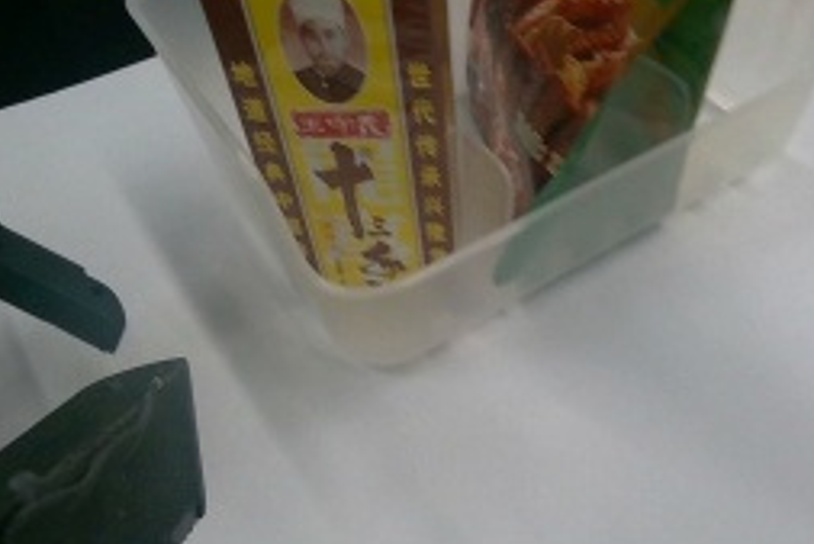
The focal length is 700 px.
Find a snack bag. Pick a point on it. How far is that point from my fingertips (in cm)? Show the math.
Where the fingertips would meet: at (523, 384), depth ≈ 11.2 cm
Snack bag: at (329, 27), depth ≈ 17.4 cm
Ahead = object depth - fingertip depth = 17.4 - 11.2 = 6.2 cm
Right of the fingertips ≈ -4.3 cm
Down from the fingertips ≈ -8.5 cm
Distance = √(ahead² + right² + down²) = √(6.2² + (-4.3)² + (-8.5)²) = 11.4 cm
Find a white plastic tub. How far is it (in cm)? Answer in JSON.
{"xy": [387, 323], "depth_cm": 21.4}
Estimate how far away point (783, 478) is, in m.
0.212
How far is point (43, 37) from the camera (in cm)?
102.6
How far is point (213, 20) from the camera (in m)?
0.176
